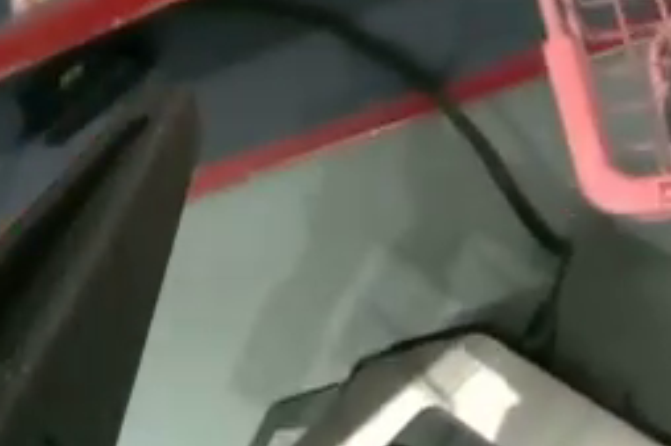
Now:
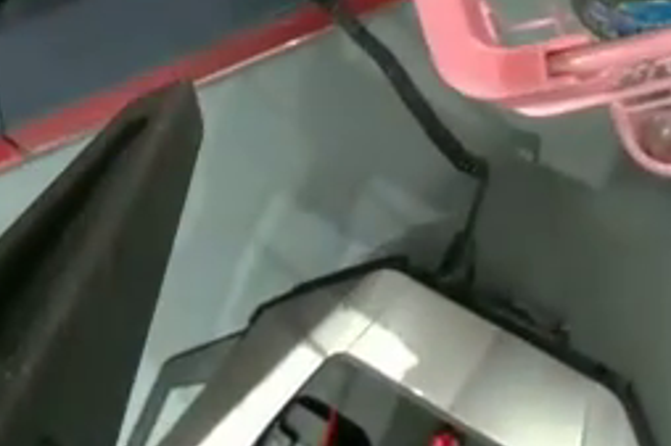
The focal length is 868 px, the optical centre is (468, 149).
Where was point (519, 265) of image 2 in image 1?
[593, 337]
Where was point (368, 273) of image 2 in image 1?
[461, 335]
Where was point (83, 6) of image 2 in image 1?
[215, 83]
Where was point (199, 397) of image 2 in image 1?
[300, 439]
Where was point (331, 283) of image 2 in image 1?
[427, 343]
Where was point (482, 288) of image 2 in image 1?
[561, 354]
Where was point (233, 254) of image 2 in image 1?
[331, 311]
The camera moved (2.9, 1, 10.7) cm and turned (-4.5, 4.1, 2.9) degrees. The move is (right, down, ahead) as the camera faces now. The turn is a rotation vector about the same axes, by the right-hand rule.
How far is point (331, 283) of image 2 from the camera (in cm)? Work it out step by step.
Match in image 1: (427, 343)
Lens distortion: small
With the camera's turn undone = (427, 343) rotated by (4.5, -4.1, -2.9) degrees = (374, 277)
Parallax in x = 374 - 331 = 43 px
Pixels from centre = 374 - 468 = -94 px
Depth = (focal length * move right - pixels from centre * move ahead) / parallax = (868 * 2.9 - (-94) * 10.7) / 43 = (2517.2 - (-1005.8)) / 43 = 3523 / 43 = 81.9 cm
